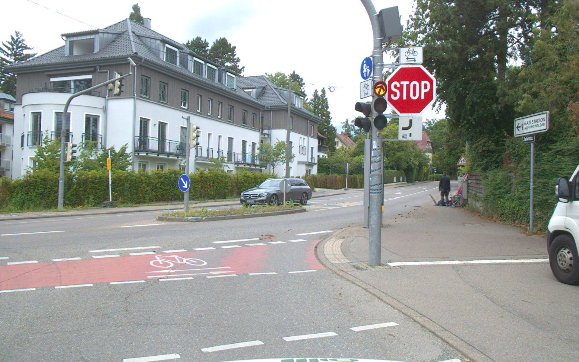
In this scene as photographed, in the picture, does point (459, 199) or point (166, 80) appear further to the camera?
point (166, 80)

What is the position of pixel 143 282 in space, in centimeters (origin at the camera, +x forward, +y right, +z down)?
(710, -219, 146)

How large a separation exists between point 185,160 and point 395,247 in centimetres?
3202

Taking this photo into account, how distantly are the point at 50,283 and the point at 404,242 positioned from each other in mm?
7794

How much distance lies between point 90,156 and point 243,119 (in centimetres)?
1890

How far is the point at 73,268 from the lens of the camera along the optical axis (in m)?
8.19

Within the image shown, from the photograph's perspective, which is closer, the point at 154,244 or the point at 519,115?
the point at 154,244

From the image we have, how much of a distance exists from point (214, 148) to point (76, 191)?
2009cm

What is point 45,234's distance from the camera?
13248 millimetres

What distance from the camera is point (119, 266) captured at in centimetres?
843

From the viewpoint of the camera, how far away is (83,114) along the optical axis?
34851 mm

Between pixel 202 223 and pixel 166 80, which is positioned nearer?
pixel 202 223

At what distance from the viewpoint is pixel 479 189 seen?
2171 cm

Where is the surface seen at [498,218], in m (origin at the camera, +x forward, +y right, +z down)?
(17.23, 7.24, 1.36)

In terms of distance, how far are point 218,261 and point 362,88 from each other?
4.07 metres

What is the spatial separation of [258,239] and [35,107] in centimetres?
2894

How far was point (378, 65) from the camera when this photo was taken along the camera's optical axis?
8965 millimetres

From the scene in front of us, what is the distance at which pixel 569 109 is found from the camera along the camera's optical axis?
469 inches

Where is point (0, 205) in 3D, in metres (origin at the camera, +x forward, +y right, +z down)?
(23.45, -14.15, 1.27)

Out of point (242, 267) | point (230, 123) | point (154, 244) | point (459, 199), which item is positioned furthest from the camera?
point (230, 123)

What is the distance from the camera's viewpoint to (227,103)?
47.5m

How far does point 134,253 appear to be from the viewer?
9817 millimetres

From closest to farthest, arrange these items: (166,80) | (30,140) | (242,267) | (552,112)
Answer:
(242,267) < (552,112) < (30,140) < (166,80)
